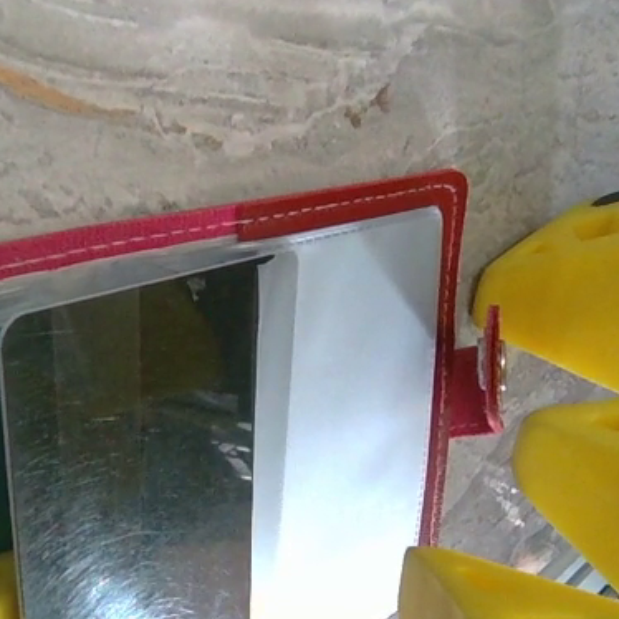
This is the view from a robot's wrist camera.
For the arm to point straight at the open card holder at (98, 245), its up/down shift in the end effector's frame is 45 mm up.
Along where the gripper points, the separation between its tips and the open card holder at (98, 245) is 17 mm.
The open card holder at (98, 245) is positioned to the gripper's left.
